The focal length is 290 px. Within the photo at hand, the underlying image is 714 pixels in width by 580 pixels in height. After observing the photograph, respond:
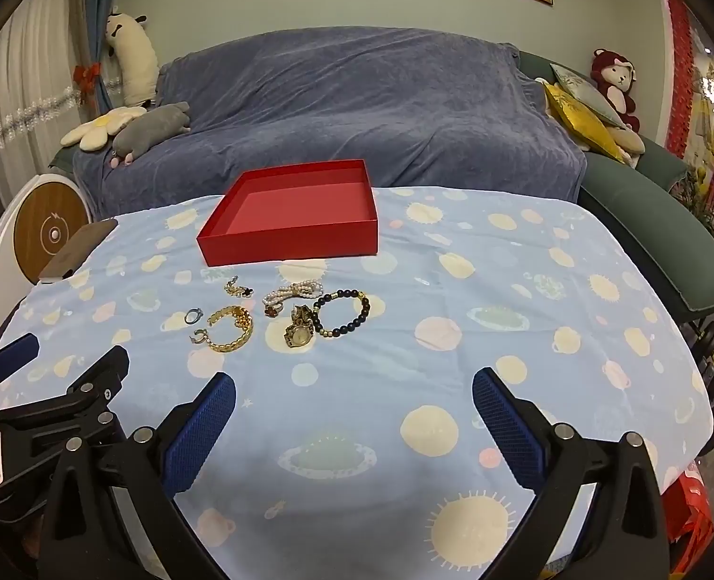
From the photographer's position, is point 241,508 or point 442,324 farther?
point 442,324

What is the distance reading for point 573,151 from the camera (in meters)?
0.88

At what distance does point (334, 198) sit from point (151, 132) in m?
1.12

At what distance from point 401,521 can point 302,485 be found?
7.8 centimetres

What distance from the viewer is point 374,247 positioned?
36.8cm

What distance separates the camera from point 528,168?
0.87 meters

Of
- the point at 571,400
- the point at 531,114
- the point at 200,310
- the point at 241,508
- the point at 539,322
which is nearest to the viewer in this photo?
the point at 241,508

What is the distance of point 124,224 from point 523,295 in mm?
771

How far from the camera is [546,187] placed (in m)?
0.89

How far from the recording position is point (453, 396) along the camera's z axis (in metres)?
0.23

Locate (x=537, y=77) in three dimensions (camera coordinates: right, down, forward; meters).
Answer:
(1.035, -1.199, 1.080)

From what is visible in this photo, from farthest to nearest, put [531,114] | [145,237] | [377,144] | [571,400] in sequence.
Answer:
[531,114] > [377,144] > [145,237] > [571,400]

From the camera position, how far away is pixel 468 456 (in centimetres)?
19.1

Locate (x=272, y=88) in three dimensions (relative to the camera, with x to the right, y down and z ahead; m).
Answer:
(-0.384, -0.920, 1.059)

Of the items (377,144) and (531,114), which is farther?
(531,114)

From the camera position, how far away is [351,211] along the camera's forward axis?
18.12 inches

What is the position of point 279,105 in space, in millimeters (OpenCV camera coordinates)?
(-341, -821, 1078)

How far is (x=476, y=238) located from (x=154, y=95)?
6.422 ft

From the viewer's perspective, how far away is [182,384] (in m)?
0.24

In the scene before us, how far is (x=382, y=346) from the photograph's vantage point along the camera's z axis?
0.28m

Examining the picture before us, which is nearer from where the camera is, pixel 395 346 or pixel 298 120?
pixel 395 346

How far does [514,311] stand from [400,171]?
726mm

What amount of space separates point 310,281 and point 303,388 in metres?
0.14
